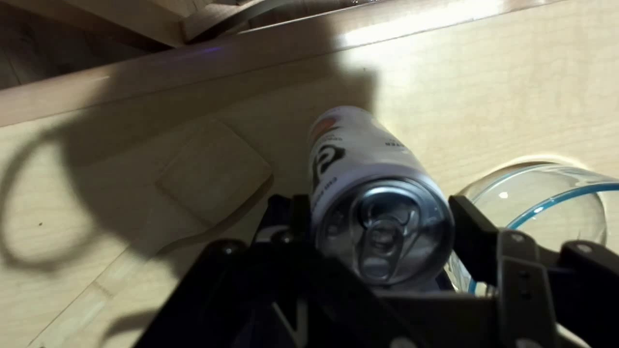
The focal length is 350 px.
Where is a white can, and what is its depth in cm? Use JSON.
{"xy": [357, 149], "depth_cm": 15.9}
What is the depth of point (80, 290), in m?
0.319
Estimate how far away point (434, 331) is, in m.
0.084
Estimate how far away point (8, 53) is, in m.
1.004
